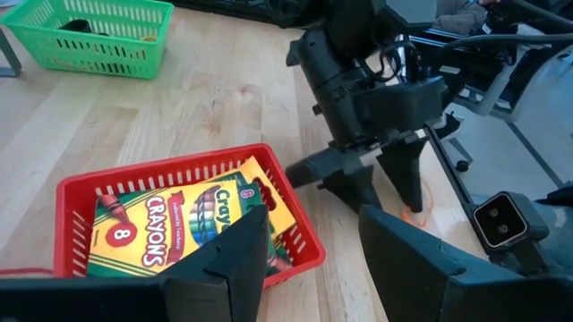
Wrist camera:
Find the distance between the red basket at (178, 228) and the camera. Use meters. 0.194 m.
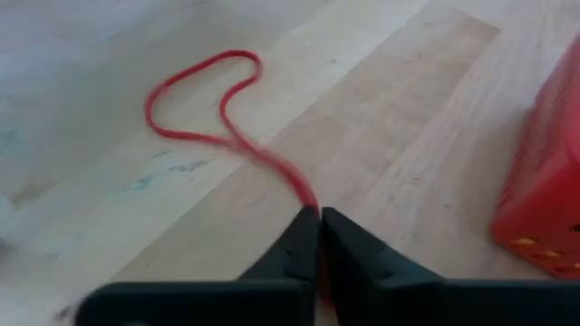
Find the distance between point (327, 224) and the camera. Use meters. 0.090 m.
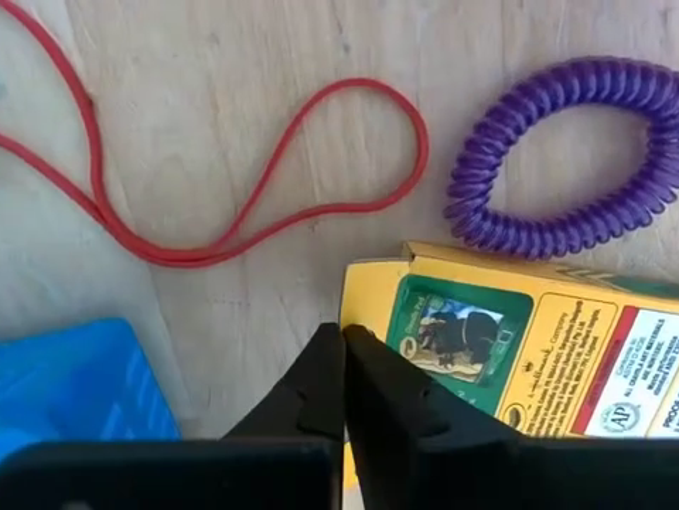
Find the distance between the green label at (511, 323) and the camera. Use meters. 0.118 m.
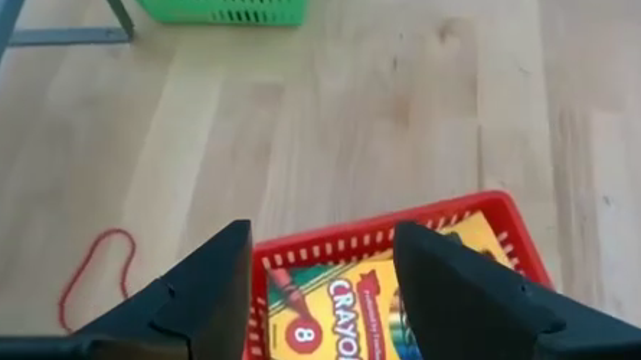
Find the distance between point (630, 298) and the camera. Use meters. 0.283 m.
